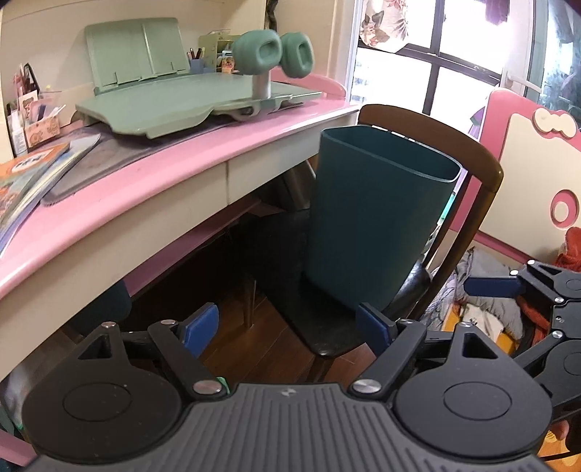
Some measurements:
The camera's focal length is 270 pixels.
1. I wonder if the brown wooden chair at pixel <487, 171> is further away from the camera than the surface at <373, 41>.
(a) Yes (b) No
b
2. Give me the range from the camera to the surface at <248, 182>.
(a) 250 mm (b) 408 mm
b
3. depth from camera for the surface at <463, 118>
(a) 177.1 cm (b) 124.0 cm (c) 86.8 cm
a
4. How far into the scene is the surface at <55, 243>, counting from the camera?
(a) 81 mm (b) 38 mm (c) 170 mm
c
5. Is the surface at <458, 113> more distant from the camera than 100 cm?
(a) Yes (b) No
a
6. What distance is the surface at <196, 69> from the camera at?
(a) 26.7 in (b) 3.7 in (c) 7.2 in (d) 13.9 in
a
